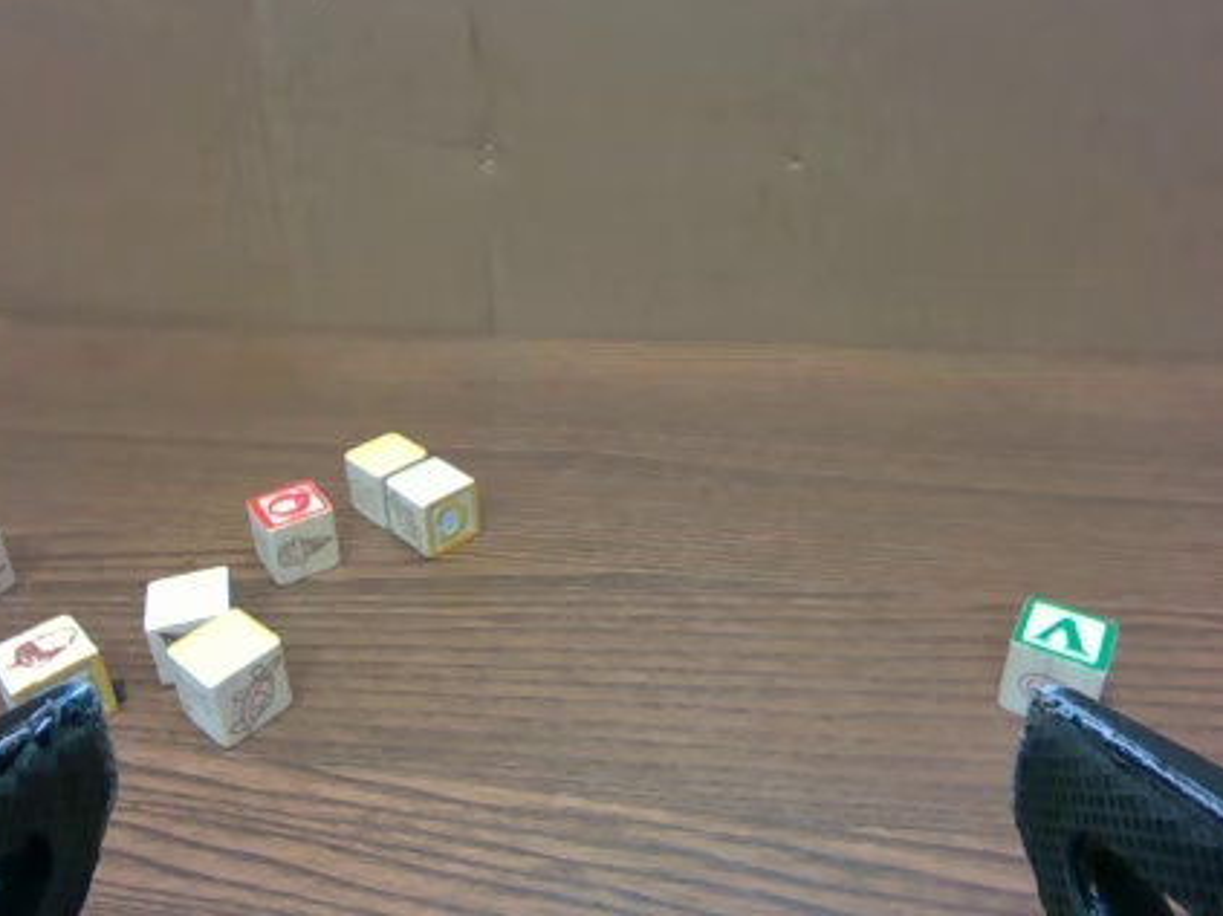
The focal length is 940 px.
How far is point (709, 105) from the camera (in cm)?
56.1
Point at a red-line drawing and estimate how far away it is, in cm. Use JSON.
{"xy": [50, 642], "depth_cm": 33.8}
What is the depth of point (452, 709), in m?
0.345
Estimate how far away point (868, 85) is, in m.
0.540
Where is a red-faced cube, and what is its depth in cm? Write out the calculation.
Location: (293, 512)
Endpoints: (280, 490), (311, 574)
Apparent size = √((311 − 280)² + (574 − 490)²) = 90 px
Actual size ≈ 4.0 cm
Distance from the camera = focal length × actual size / apparent size = 940 × 4.0 / 90 = 41.8 cm
